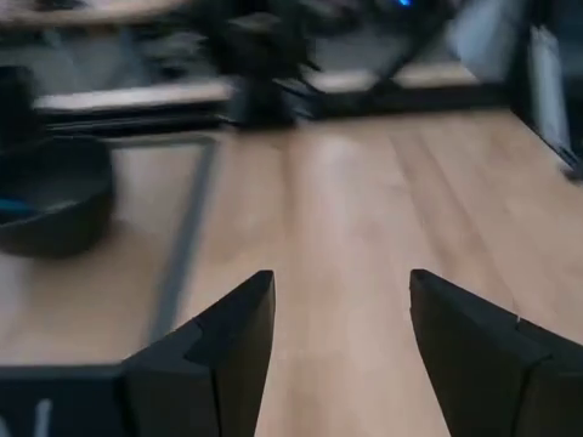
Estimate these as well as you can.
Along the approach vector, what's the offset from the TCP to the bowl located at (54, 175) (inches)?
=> The remaining forward travel before the fingers are even with the bowl located at (54, 175) is 12.8 in.
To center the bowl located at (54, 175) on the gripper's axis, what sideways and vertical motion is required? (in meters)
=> The in-plane displacement from the gripper axis to the bowl located at (54, 175) amounts to 0.293 m left and 0.043 m down.
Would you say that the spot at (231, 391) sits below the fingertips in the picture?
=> Yes.
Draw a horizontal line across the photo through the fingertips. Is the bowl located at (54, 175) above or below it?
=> In the photo, the bowl located at (54, 175) is above the fingertips.
